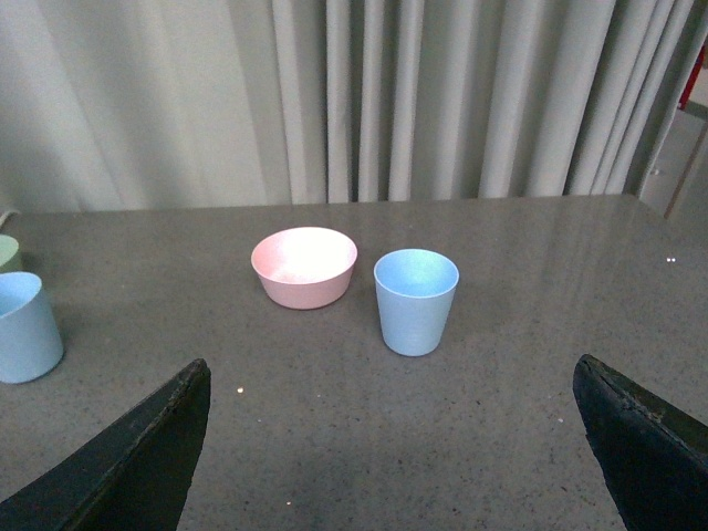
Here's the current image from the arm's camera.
- How far ahead of the fingertips, along the approach axis, is the cup near (416, 279) (mm)?
- Roughly 308 mm.
- The cup near (416, 279), relative to the gripper: left side or right side?
- Right.
